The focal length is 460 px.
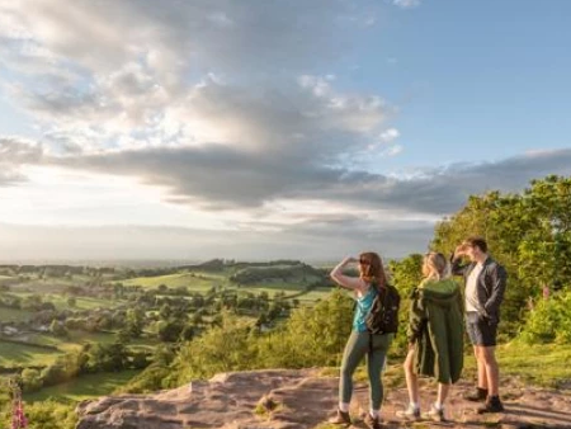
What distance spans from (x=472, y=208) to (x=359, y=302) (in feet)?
93.3

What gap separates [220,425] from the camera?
26.5 ft

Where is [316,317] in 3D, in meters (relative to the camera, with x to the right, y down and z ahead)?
(2.39, 8.32, 35.85)

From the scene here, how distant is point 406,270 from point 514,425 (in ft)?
82.8

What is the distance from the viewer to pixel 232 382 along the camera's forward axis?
423 inches

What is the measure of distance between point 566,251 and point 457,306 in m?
18.0

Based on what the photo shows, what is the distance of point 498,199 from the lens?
103 feet

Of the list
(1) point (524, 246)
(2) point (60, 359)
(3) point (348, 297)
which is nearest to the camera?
(1) point (524, 246)

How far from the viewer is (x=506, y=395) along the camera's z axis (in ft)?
29.7

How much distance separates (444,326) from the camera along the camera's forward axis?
7464 millimetres

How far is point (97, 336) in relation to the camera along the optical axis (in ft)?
248

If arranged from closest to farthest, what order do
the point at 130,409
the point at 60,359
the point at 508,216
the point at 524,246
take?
the point at 130,409 < the point at 524,246 < the point at 508,216 < the point at 60,359

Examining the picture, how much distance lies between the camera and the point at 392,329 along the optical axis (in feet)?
21.9

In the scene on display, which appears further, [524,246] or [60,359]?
[60,359]

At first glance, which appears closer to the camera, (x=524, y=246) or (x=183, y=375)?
(x=524, y=246)

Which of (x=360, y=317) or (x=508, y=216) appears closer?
(x=360, y=317)

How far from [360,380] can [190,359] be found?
122 feet

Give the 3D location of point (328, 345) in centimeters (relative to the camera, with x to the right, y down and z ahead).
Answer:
(306, 977, 3318)

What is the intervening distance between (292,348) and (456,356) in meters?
28.6

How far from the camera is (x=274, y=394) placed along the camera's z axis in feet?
29.6

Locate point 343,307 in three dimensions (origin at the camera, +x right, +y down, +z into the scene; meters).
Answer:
(4.47, 7.50, 35.96)

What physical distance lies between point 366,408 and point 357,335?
2.31 metres

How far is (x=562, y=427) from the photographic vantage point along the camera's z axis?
7357 millimetres
